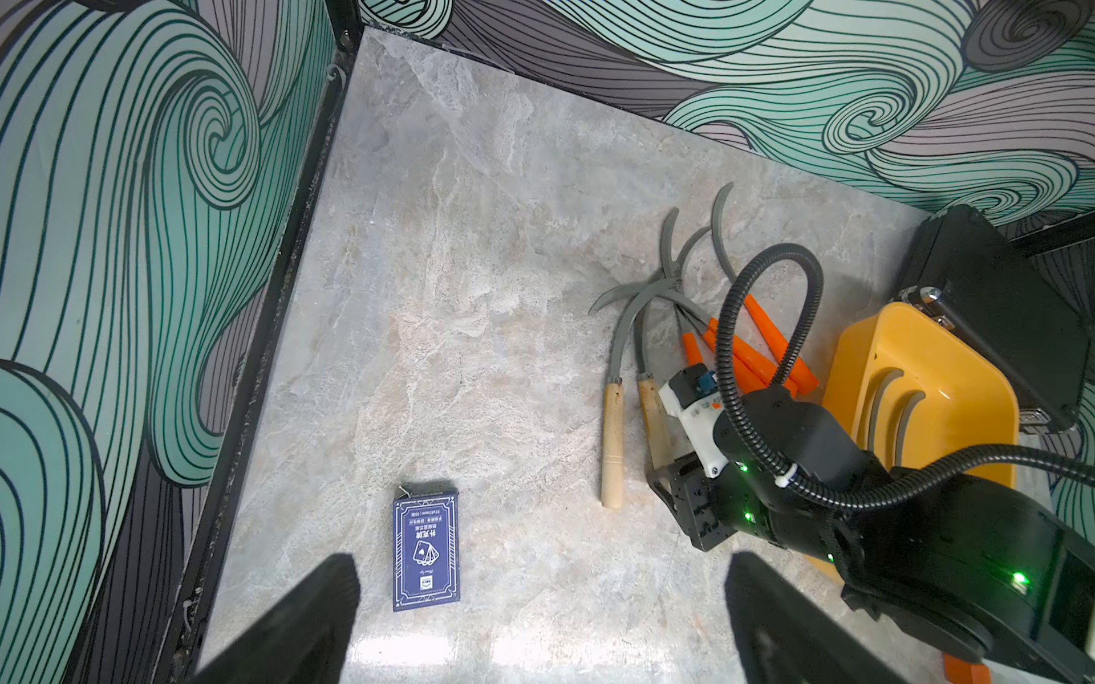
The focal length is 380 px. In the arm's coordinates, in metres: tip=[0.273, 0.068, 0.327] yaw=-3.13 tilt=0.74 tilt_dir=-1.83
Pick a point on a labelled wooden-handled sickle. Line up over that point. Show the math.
Labelled wooden-handled sickle: at (613, 390)
Spot straight below the gripper: (469, 475)
Error right in the image: about 0.158 m
Error up in the image: about 0.084 m
Image right, in the arm's axes = (cos(yaw), sin(yaw)) = (cos(-3.13), sin(-3.13)) = (-1.000, -0.012)
Image up, in the arm's axes = (-sin(yaw), cos(yaw)) = (0.012, -1.000)
Move = error right * image right + error up * image up = 0.158 * (-1.000, -0.012) + 0.084 * (0.012, -1.000) = (-0.157, -0.086) m
New position = tip + move = (0.273, 0.068) + (-0.157, -0.086) = (0.116, -0.018) m
Distance to move = sqrt((-0.157)^2 + (-0.086)^2) = 0.179 m
Lined up already (within 0.02 m)? 0.179 >= 0.02, so no
